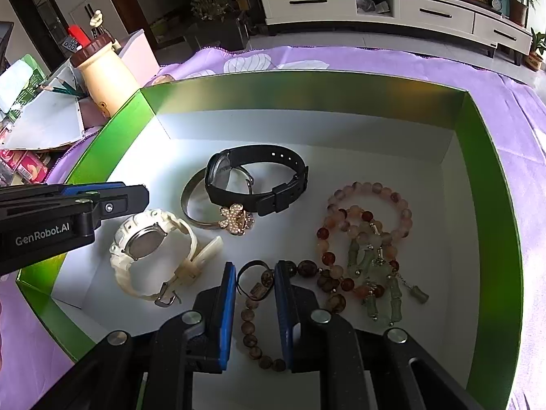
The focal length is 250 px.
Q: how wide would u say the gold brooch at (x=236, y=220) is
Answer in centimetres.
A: 2.2 centimetres.
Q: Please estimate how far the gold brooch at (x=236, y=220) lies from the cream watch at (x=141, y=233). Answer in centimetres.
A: 6.5 centimetres.
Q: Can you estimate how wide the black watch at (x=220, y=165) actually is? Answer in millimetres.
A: 70 millimetres.
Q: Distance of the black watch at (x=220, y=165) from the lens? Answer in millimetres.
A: 178 millimetres.
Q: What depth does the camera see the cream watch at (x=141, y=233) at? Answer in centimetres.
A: 15.6 centimetres.
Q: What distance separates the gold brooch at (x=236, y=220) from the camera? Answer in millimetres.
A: 165 millimetres.
